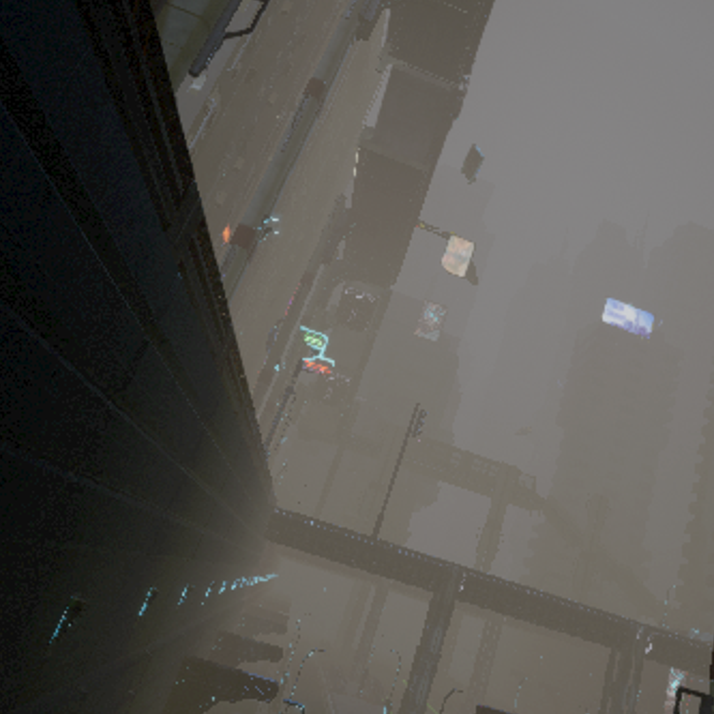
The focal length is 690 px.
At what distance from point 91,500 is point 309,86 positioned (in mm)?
29817

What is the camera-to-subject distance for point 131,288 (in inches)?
325

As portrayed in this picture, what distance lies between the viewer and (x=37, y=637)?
34.0 feet

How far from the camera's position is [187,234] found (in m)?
10.7

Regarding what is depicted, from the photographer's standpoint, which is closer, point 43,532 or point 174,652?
point 43,532

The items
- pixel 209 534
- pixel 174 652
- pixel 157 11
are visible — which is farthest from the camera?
pixel 174 652

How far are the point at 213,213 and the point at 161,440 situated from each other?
3808 cm

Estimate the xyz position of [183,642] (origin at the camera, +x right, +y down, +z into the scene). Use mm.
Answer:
(-5633, 9643, 25088)

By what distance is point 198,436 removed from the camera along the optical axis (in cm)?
1460

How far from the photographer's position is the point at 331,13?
178 ft

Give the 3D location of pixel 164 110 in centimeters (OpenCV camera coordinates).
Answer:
(-221, -294, 857)

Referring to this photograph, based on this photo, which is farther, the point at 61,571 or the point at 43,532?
the point at 61,571

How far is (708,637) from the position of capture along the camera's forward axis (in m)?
58.7

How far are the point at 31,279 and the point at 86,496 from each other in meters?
4.18

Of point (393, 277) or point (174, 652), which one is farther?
point (393, 277)

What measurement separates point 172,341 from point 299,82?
1902 inches

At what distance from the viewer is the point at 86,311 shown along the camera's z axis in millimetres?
7219

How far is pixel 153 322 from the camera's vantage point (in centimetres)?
945

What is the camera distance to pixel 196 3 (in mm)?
15125

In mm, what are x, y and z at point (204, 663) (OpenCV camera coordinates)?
(-5332, 11256, 27106)

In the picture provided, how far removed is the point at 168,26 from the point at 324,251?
44.5 metres

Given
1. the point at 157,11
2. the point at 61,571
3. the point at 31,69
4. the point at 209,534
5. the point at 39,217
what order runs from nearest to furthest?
the point at 31,69, the point at 39,217, the point at 61,571, the point at 157,11, the point at 209,534

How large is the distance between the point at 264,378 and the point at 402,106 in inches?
912
